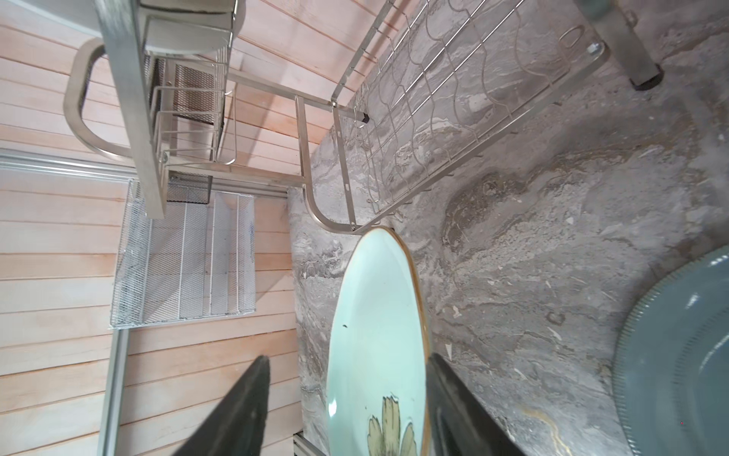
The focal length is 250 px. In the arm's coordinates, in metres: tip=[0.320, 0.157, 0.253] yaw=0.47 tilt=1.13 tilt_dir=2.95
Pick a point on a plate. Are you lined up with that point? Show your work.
Plate: at (378, 344)
Spot straight below the gripper: (593, 309)
Offset right in the image ≈ -0.078 m
Offset up in the image ≈ -0.022 m
Image right, in the arm's axes = (cos(yaw), sin(yaw)) = (cos(0.47), sin(0.47)) = (0.892, 0.453)
Image up, in the arm's axes = (-sin(yaw), cos(yaw)) = (-0.453, 0.892)
Move = offset right × image right + offset up × image up = -0.078 × (0.892, 0.453) + (-0.022) × (-0.453, 0.892) = (-0.060, -0.055) m
Target = tip + move = (0.320, 0.157) + (-0.060, -0.055) = (0.260, 0.102) m
Length of the move = √((-0.060)² + (-0.055)²) = 0.081 m
Lined up (within 0.02 m)? 0.081 ≥ 0.02, so no
